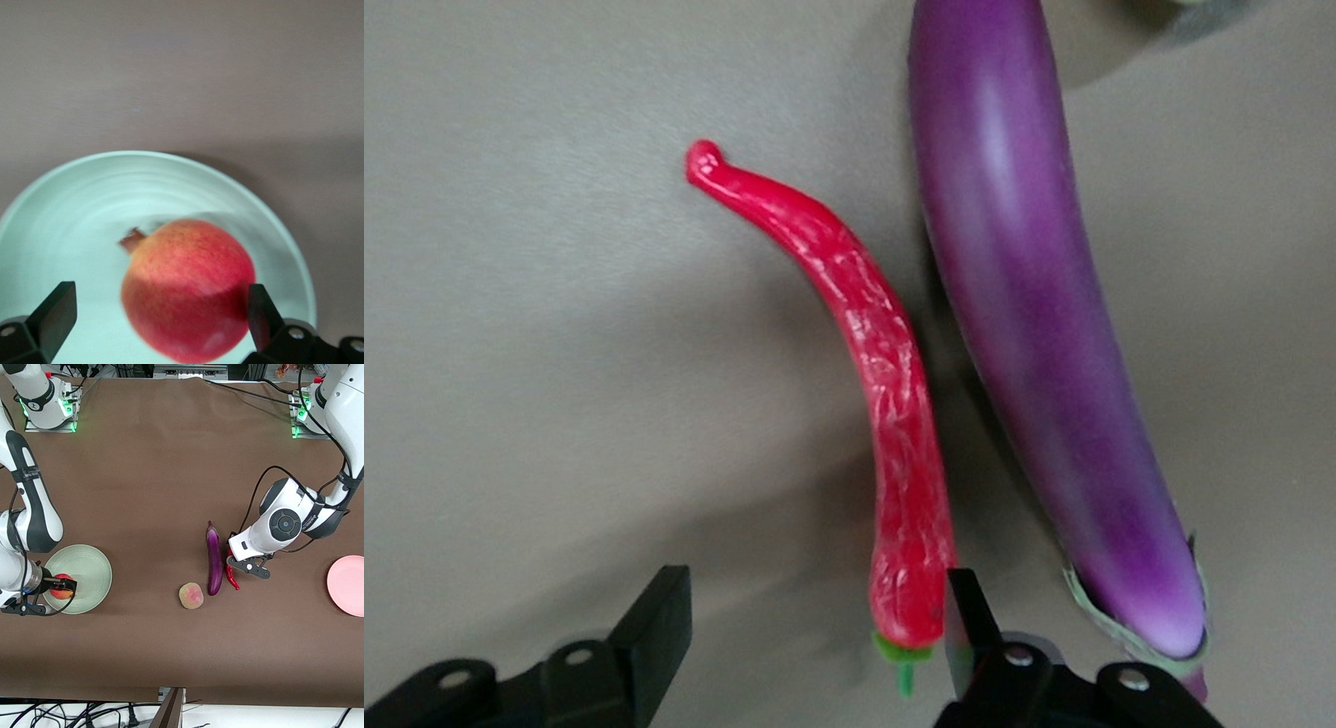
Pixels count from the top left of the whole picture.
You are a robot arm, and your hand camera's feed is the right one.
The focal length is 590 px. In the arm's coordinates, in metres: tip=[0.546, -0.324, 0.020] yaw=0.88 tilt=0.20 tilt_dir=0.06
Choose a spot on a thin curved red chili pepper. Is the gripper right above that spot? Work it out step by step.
Thin curved red chili pepper: at (905, 429)
Where the gripper would land: (811, 541)
Gap right in the picture: about 0.027 m
Gap up in the picture: about 0.043 m
Picture right, in the arm's axes = (cos(yaw), sin(yaw)) = (cos(0.88), sin(0.88)) = (0.637, 0.771)
Picture up, in the arm's axes = (-sin(yaw), cos(yaw)) = (-0.771, 0.637)
Move = gap right * picture right + gap up * picture up = 0.027 * (0.637, 0.771) + 0.043 * (-0.771, 0.637) = (-0.016, 0.048) m
Goal = tip + move = (0.546, -0.324) + (-0.016, 0.048) = (0.530, -0.276) m
Length of the move = sqrt((-0.016)^2 + 0.048^2) = 0.051 m
Lined up (within 0.02 m)? 0.051 >= 0.02, so no
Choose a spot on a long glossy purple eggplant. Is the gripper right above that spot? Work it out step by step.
Long glossy purple eggplant: at (1032, 319)
Where the gripper would land: (811, 541)
Gap right in the picture: about 0.059 m
Gap up in the picture: about 0.075 m
Picture right, in the arm's axes = (cos(yaw), sin(yaw)) = (cos(0.88), sin(0.88)) = (0.637, 0.771)
Picture up, in the arm's axes = (-sin(yaw), cos(yaw)) = (-0.771, 0.637)
Move = gap right * picture right + gap up * picture up = 0.059 * (0.637, 0.771) + 0.075 * (-0.771, 0.637) = (-0.020, 0.093) m
Goal = tip + move = (0.546, -0.324) + (-0.020, 0.093) = (0.526, -0.231) m
Length of the move = sqrt((-0.020)^2 + 0.093^2) = 0.095 m
Lined up (within 0.02 m)? 0.095 >= 0.02, so no
